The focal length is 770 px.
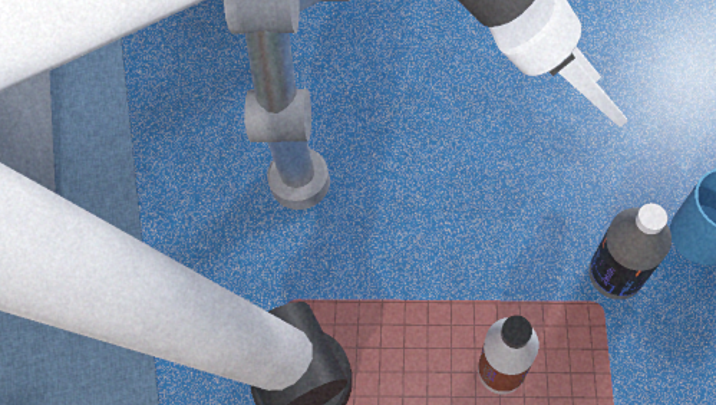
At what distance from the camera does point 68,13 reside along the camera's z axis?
1.082 feet

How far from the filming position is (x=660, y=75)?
3.465 ft

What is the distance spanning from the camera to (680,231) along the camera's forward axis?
919 millimetres

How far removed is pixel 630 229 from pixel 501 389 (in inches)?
9.18

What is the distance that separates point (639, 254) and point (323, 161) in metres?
0.41

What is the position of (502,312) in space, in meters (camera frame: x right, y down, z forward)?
(0.177, 0.134, 0.930)

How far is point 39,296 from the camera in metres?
0.41

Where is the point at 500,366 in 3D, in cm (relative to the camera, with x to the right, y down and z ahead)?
(14.6, 16.8, 78.5)

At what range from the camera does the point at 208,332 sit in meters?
0.57

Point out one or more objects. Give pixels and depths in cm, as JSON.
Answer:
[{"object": "bottle", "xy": [507, 355], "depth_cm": 77.0}]

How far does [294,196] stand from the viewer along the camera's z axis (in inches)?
38.59

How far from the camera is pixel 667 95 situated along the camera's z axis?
104.1 centimetres

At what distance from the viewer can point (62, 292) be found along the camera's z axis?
42.1cm

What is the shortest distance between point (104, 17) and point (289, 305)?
1.660 ft
